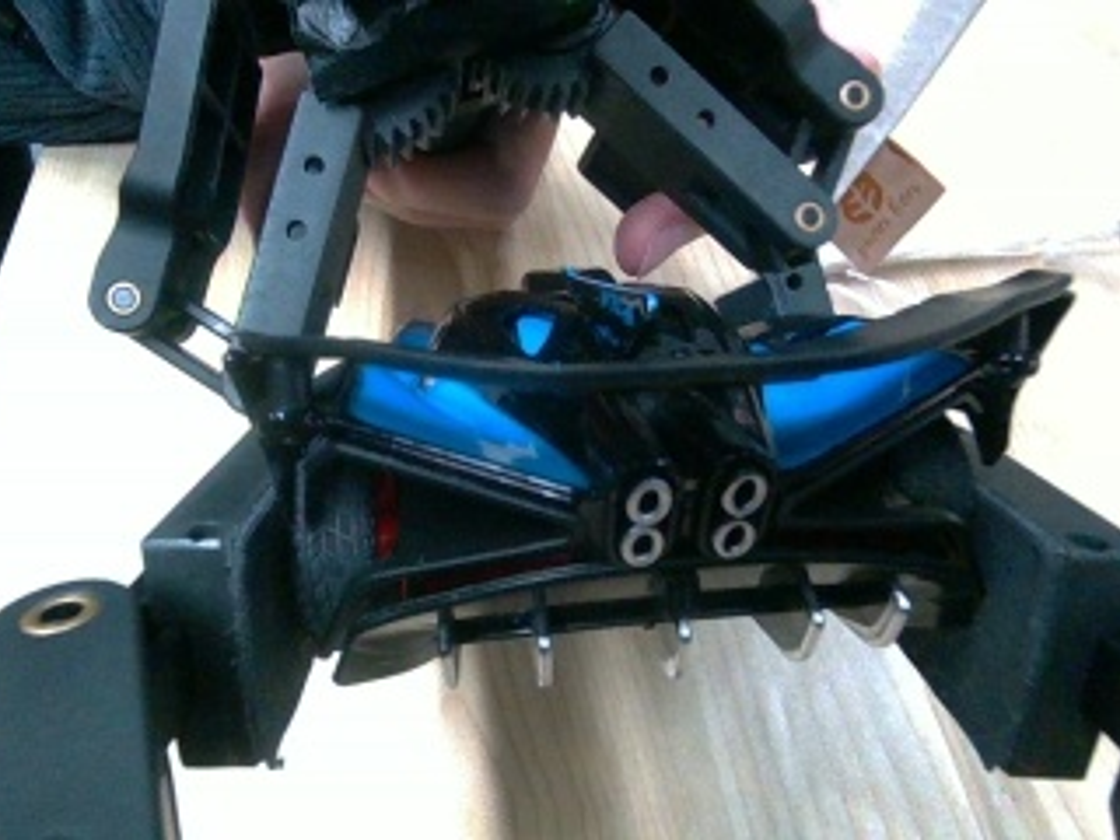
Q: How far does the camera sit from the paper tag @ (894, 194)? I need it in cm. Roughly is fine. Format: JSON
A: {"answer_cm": 18}
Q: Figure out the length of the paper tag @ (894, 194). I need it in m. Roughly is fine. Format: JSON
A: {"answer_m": 0.03}
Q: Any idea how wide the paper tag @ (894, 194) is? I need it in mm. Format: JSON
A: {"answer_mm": 17}
